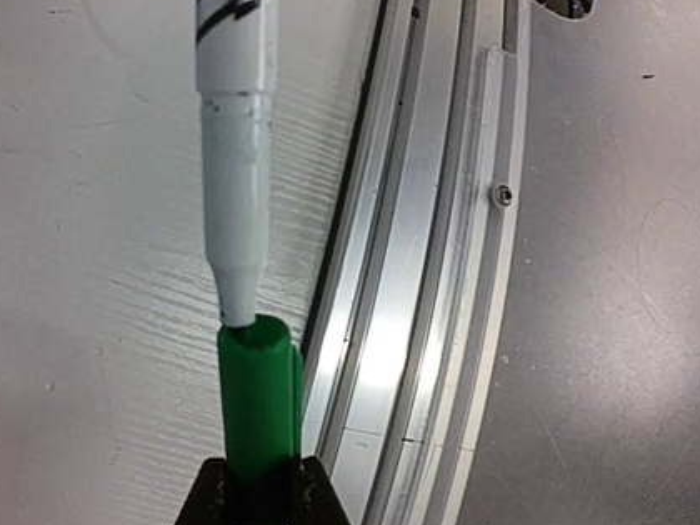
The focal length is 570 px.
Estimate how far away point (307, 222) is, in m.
0.245
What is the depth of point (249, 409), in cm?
7.9
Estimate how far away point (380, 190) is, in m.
0.249
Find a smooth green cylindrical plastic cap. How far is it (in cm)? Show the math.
Location: (257, 424)
Edges: (222, 400), (301, 395)
Size in the image = √((301 - 222)² + (400 - 395)²) = 79 px
True size ≈ 1.2 cm
Distance from the camera = focal length · true size / size in the image = 570 · 1.2 / 79 = 8.7 cm
